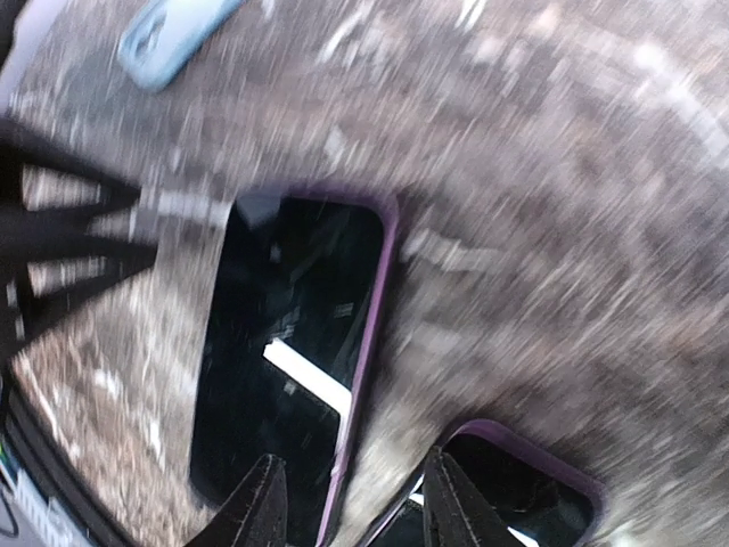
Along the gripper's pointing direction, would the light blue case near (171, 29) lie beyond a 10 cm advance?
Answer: Yes.
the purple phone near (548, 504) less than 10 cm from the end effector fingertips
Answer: Yes.
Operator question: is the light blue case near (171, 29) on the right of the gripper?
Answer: No.
